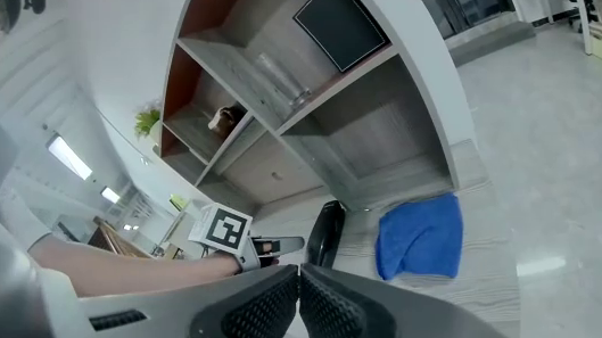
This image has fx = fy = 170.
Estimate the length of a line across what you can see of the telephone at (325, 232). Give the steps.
Physical size ≈ 7.0 cm
Endpoints: (312, 229), (340, 237)
Apparent size = √((340 − 312)² + (237 − 229)²) = 29 px
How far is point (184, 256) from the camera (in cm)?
170.1
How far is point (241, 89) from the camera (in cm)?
29.6
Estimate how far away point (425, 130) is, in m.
0.339
